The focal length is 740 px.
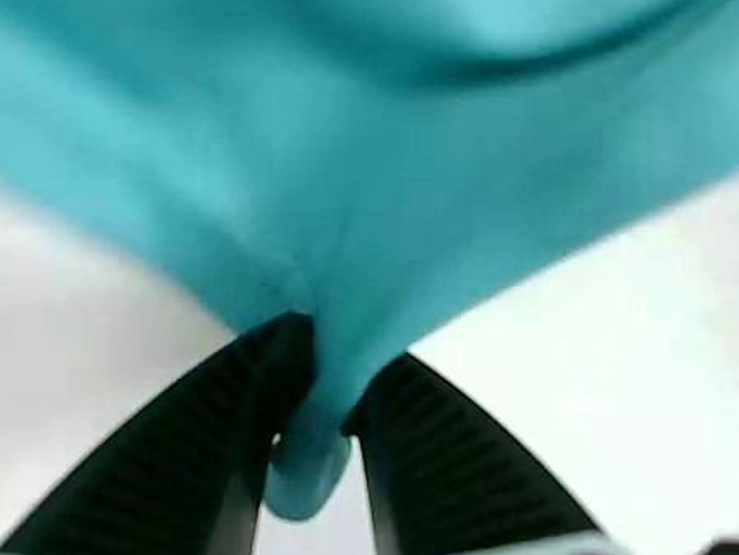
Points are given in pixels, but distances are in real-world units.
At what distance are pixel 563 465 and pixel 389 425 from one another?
7.4cm

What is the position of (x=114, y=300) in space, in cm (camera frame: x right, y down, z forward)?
(-4.8, 0.4, 13.8)

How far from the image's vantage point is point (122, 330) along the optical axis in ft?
0.467

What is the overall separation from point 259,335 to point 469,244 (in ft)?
0.134

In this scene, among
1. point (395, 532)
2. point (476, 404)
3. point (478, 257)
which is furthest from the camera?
point (478, 257)

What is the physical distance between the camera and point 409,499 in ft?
0.308

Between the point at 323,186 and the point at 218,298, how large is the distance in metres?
0.029

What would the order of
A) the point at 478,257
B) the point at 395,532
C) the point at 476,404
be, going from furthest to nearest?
the point at 478,257 > the point at 476,404 > the point at 395,532

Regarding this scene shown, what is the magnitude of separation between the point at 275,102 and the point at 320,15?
17 millimetres

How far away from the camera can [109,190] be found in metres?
0.126

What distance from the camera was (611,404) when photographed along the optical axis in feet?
0.522

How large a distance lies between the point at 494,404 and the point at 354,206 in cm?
5.4

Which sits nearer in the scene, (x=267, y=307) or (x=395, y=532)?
(x=395, y=532)

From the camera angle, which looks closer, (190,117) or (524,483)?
(524,483)

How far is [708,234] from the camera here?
0.138m

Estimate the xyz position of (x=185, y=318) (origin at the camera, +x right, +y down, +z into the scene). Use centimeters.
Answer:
(-3.5, 0.8, 14.1)

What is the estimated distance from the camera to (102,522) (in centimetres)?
8.5

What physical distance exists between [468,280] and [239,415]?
0.051m

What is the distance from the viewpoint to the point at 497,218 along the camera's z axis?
0.134 metres

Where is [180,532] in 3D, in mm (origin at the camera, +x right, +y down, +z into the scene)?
(-21, 28, 85)

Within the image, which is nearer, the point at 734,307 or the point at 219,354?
the point at 219,354

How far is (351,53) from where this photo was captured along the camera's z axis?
4.71 inches

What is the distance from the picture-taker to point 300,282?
0.454ft
